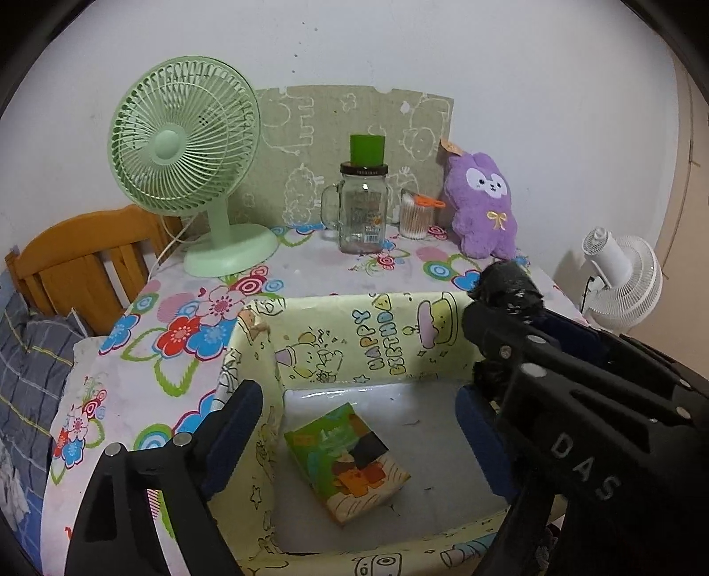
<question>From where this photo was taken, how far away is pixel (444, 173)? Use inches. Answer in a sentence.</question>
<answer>Pixel (444, 173) has a depth from the camera of 19.1 inches.</answer>
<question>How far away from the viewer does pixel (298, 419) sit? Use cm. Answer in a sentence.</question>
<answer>Looking through the camera, pixel (298, 419) is about 19.7 centimetres away.</answer>
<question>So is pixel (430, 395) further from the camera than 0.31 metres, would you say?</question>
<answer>no</answer>
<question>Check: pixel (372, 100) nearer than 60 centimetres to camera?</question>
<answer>yes</answer>
